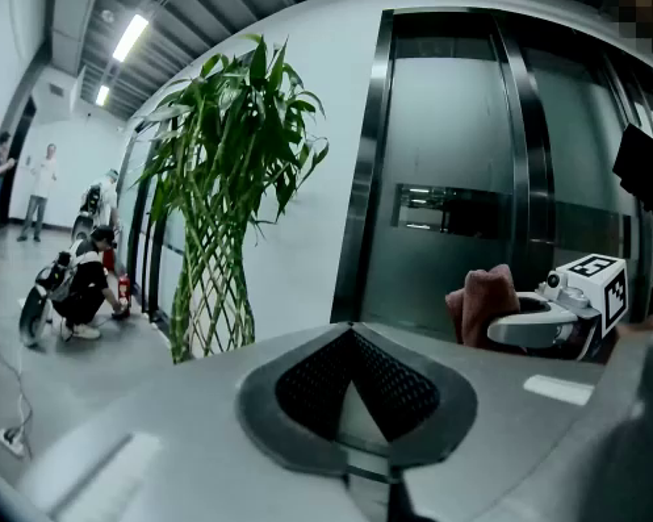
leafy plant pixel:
(226, 178)
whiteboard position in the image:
not found
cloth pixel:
(482, 300)
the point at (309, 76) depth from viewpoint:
896mm
